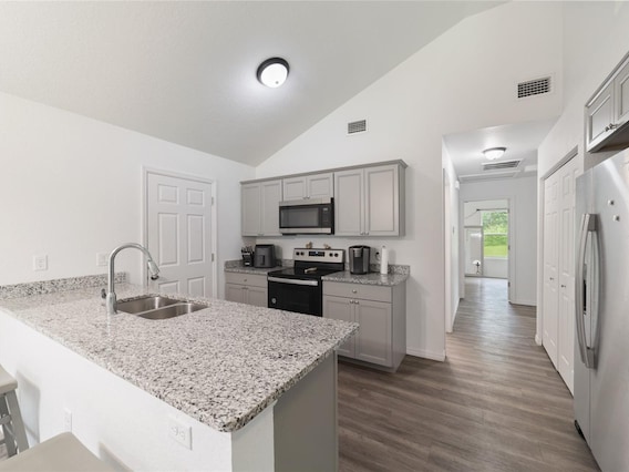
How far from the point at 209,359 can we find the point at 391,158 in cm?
295

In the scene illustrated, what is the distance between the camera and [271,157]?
4176mm

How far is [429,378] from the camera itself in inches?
105

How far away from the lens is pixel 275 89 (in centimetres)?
300

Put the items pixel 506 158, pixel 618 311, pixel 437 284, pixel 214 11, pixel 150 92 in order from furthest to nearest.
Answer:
pixel 506 158 → pixel 437 284 → pixel 150 92 → pixel 214 11 → pixel 618 311

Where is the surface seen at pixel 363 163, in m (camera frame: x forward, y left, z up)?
(3.45, -0.61, 0.89)

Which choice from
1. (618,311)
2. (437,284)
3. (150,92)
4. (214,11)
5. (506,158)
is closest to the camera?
(618,311)

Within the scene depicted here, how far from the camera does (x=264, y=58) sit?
103 inches

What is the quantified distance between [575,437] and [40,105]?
4.67m

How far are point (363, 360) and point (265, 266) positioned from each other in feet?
5.82

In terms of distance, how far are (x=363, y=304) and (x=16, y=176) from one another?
3088mm

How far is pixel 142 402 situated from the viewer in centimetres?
100

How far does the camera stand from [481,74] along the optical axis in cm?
287

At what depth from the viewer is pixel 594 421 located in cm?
163

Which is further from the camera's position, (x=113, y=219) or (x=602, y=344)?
(x=113, y=219)

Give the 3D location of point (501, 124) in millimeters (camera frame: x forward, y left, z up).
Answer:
(2802, -1883, 1122)

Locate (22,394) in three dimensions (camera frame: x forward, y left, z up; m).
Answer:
(1.85, 1.90, -1.04)

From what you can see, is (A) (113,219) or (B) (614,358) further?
(A) (113,219)

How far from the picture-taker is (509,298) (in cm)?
533

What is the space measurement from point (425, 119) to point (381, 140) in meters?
0.52

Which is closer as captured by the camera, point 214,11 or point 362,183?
point 214,11

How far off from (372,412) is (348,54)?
3311 millimetres

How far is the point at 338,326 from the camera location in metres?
1.41
